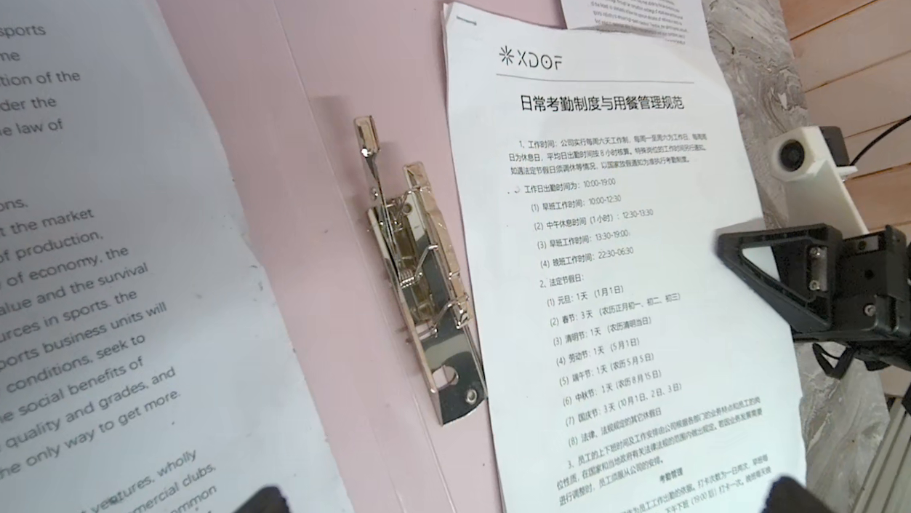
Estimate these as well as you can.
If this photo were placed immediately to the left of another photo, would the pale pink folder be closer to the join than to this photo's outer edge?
no
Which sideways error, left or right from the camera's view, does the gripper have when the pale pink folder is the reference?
right
